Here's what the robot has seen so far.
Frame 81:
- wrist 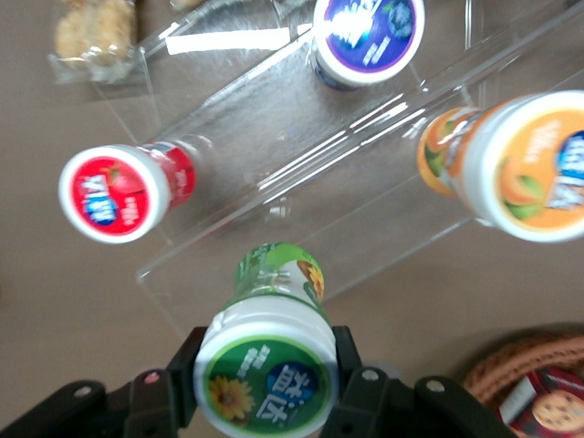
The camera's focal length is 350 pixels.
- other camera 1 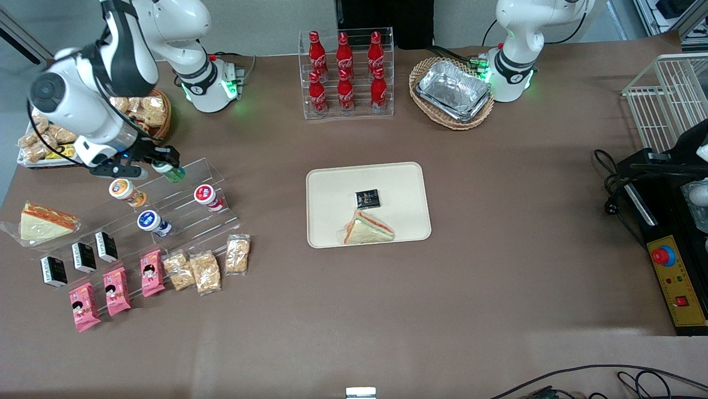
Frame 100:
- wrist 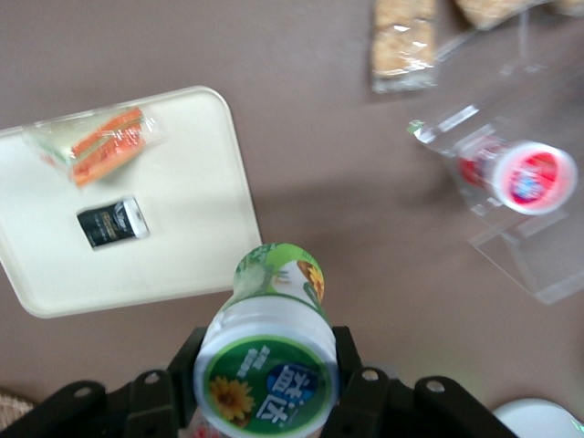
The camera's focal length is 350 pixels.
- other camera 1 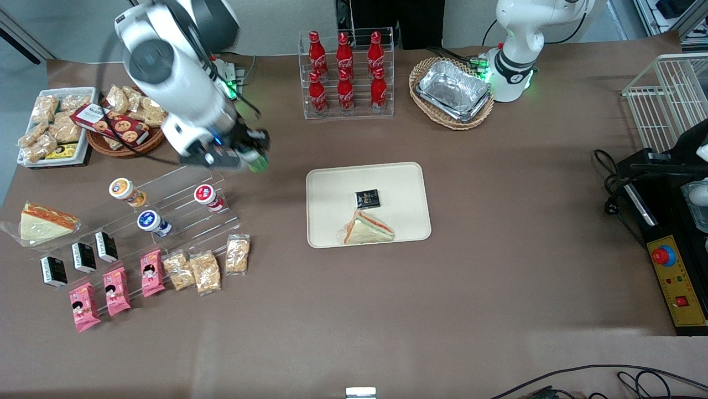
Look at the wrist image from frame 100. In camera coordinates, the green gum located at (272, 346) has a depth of 11.9 centimetres.
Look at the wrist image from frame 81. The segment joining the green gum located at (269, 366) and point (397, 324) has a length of 31.3 centimetres.
